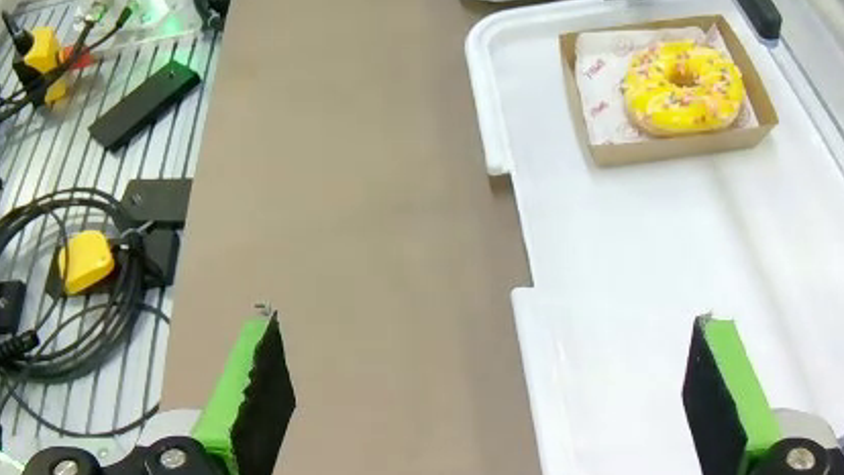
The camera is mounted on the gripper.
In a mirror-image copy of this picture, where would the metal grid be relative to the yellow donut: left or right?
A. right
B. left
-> A
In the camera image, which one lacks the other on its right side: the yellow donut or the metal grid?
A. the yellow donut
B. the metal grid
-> A
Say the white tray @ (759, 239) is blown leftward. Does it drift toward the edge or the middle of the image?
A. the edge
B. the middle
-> B
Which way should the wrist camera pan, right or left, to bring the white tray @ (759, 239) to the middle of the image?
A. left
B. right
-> B
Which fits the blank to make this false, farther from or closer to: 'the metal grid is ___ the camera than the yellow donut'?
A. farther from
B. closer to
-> B
